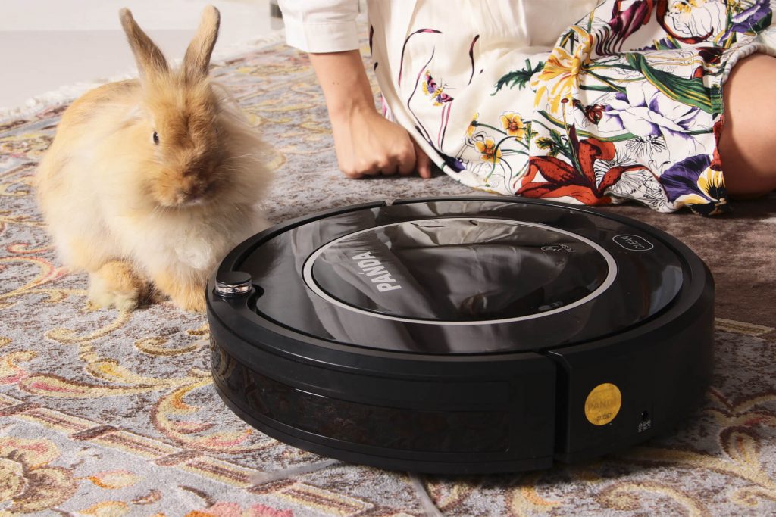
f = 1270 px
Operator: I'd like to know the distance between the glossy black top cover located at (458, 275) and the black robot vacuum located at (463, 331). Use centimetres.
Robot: 7.8 centimetres
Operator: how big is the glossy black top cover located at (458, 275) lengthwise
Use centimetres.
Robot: 32.5 centimetres
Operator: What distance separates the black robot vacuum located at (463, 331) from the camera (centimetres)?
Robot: 81.1 centimetres
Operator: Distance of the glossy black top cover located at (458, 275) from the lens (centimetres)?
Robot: 88.0 centimetres
